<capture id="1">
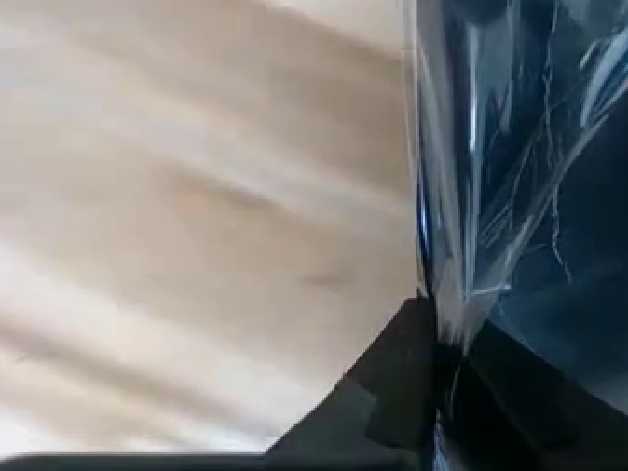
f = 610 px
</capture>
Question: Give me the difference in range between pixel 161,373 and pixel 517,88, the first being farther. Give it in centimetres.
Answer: Around 6.5 cm

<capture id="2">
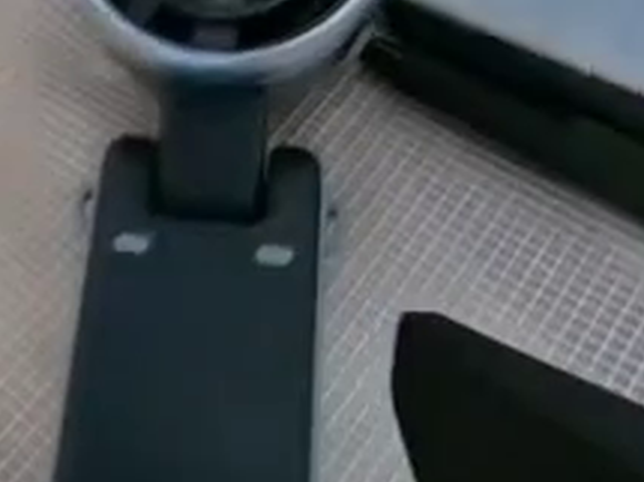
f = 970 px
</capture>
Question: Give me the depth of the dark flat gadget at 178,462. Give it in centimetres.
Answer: Around 15.6 cm

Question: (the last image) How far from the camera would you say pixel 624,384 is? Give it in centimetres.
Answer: Around 18.9 cm

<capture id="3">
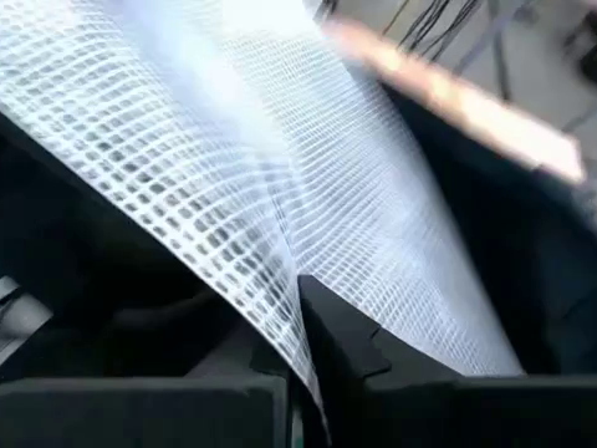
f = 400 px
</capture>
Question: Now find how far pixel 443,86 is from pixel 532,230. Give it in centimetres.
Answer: Around 28.0 cm

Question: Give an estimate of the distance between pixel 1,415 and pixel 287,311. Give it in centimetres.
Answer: Around 5.5 cm

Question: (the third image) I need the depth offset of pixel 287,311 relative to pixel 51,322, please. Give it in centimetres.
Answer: Around -9.7 cm

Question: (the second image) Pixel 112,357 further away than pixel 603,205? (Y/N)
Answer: N

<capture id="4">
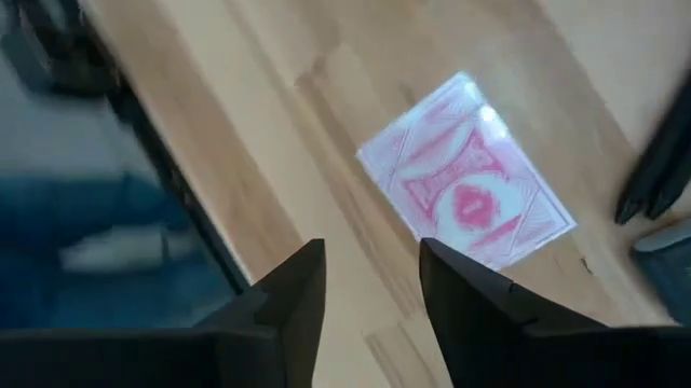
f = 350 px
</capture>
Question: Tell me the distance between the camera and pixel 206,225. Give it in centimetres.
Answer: Around 24.3 cm

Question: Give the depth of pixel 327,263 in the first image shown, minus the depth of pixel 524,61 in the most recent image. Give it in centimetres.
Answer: -2.4 cm

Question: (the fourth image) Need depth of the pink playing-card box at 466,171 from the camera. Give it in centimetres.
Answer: Around 17.1 cm

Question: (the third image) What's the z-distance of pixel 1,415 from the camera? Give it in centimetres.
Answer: Around 3.3 cm

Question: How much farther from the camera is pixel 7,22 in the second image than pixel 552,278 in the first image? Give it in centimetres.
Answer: 8.5 cm

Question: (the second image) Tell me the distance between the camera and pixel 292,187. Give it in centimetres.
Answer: Around 18.1 cm

